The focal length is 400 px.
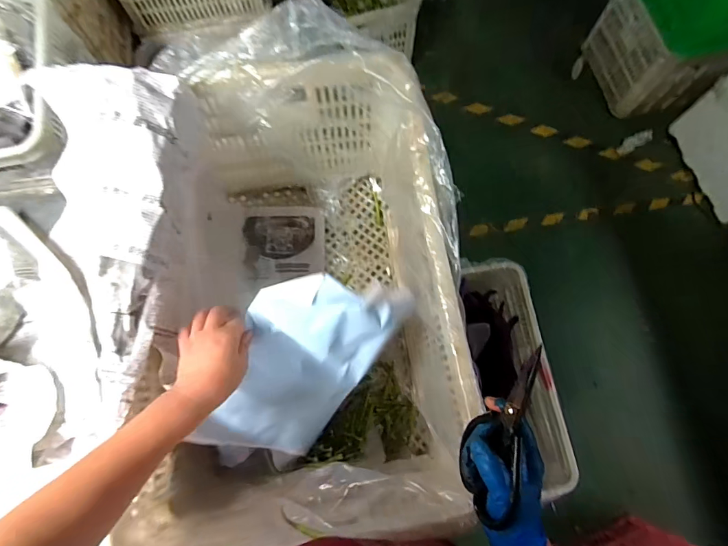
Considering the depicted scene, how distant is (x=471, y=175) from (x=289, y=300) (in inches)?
63.60

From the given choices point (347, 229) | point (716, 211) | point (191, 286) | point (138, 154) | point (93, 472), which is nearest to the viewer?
point (93, 472)

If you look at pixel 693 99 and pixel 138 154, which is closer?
pixel 138 154

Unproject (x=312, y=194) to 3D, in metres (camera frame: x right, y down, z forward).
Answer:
(-0.106, -0.161, 0.833)

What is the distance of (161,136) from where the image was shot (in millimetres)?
507

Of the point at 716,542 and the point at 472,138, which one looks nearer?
the point at 716,542

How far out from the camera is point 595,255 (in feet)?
4.71

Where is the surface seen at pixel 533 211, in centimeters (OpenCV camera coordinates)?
(73.8, -26.6, 171.1)

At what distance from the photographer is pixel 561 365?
60.28 inches

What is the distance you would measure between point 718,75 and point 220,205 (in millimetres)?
2044

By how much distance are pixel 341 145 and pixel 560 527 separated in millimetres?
1222

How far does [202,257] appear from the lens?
24.00 inches

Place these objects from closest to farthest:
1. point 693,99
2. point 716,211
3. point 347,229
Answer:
point 347,229 < point 716,211 < point 693,99

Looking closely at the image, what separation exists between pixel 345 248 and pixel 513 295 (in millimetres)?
575

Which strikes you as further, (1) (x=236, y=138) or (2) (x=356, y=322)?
(1) (x=236, y=138)

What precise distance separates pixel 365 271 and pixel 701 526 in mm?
1439

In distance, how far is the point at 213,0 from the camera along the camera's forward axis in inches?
46.43

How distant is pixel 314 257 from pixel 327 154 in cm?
20.2

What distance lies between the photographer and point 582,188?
61.97 inches

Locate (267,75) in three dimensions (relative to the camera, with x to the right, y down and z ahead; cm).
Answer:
(-13.1, -26.9, 55.3)

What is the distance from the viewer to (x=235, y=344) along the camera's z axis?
445mm

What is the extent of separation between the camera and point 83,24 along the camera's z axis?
1002mm

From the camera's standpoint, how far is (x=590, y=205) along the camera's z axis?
153.4cm
